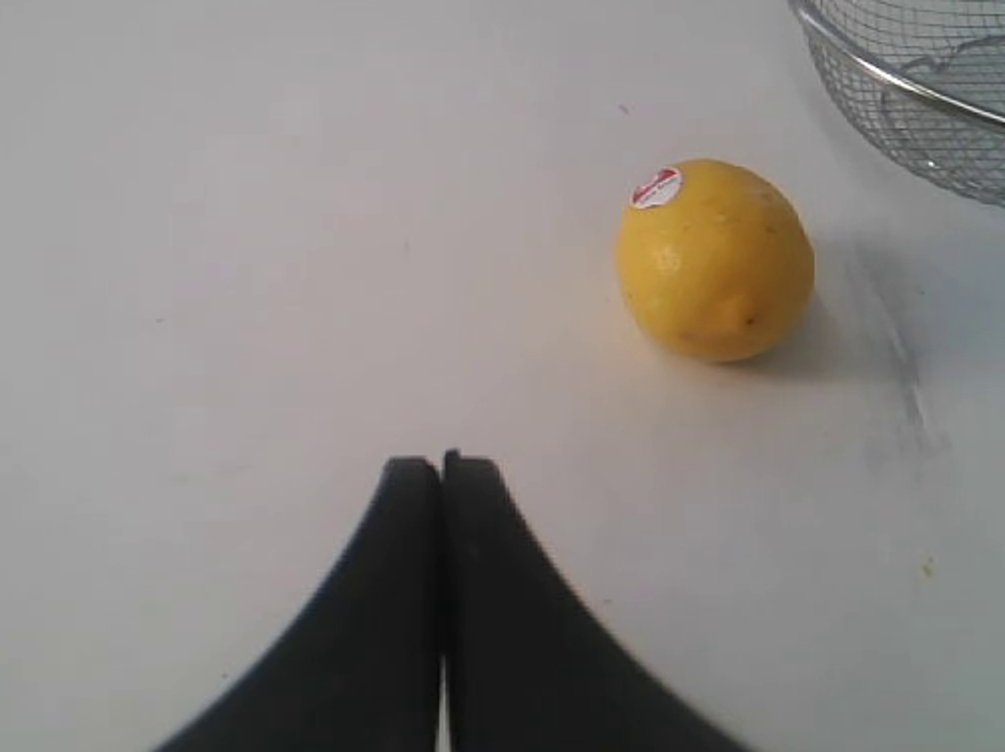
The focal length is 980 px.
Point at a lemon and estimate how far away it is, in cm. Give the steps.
Location: (713, 245)
Edges: (715, 161), (715, 359)
Apparent size = 359 - 161 = 198 px
True size: about 5.8 cm
Distance = focal length * true size / apparent size = 980 * 5.8 / 198 = 28.7 cm
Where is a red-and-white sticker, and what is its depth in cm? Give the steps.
Location: (658, 191)
Edges: (637, 207), (681, 172)
Apparent size = sqrt((681 - 637)^2 + (207 - 172)^2) = 56 px
True size: about 1.6 cm
Distance = focal length * true size / apparent size = 980 * 1.6 / 56 = 28.0 cm
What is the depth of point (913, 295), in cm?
32.0
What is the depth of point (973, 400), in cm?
28.7
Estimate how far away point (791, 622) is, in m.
0.236
